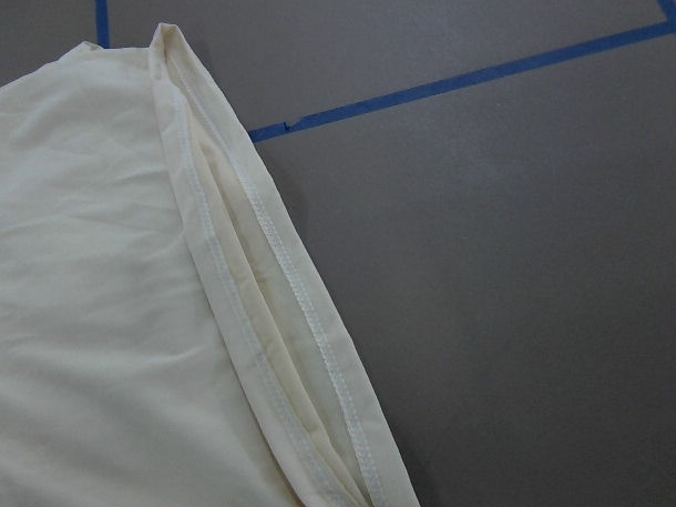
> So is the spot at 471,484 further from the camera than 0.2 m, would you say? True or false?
true
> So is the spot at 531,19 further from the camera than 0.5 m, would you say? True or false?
false
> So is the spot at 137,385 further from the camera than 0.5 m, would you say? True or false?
false
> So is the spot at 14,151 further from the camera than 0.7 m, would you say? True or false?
false
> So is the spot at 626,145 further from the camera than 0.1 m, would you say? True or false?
true
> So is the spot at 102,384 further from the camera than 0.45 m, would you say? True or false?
false
